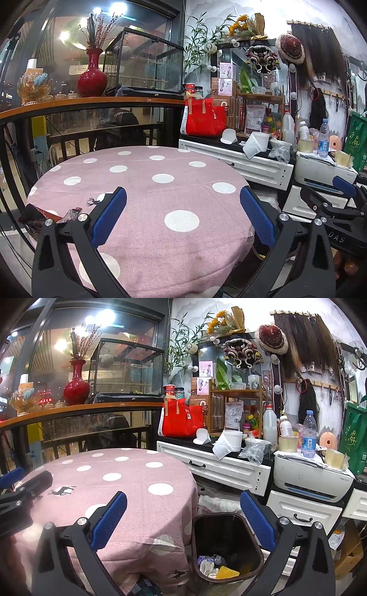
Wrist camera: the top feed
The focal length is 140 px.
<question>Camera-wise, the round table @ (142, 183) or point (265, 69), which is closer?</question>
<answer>the round table @ (142, 183)</answer>
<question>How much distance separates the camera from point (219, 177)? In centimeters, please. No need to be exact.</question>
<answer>roughly 47cm</answer>
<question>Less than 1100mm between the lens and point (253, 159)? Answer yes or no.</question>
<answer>yes</answer>
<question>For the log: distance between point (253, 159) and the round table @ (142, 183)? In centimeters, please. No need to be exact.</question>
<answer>roughly 58cm</answer>
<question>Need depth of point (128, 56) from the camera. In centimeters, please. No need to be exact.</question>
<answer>roughly 89cm</answer>
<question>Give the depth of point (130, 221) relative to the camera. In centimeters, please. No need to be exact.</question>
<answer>roughly 25cm</answer>
